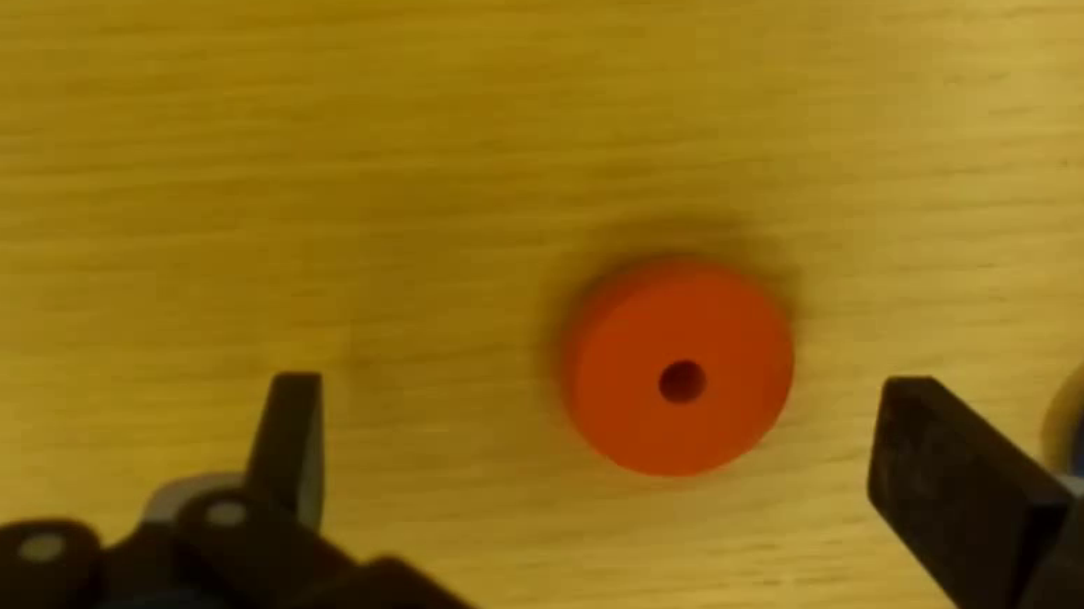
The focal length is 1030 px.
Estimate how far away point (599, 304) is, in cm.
16.6
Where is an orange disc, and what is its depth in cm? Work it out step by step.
Position in the image: (675, 373)
Opposite edges: (564, 367), (792, 367)
Size in pixels = 792 - 564 = 228 px
Actual size: about 3.7 cm
Depth = focal length * actual size / size in pixels = 1030 * 3.7 / 228 = 16.7 cm
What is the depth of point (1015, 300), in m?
0.174
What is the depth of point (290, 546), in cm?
10.9
